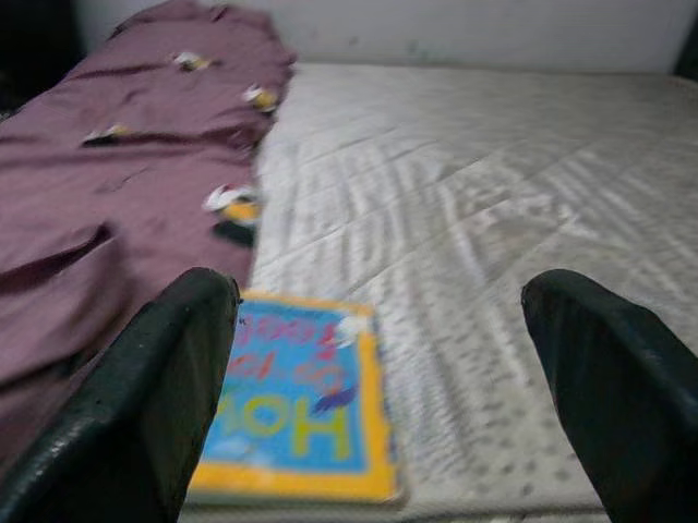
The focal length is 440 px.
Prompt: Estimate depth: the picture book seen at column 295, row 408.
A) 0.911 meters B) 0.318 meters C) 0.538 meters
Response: B)

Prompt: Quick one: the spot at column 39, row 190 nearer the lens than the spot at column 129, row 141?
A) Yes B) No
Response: A)

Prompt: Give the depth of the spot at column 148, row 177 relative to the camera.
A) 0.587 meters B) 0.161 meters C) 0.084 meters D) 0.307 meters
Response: A)

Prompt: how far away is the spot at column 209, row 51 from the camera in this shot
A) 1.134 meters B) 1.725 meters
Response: A)

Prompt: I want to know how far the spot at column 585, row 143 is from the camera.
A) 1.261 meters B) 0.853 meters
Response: B)

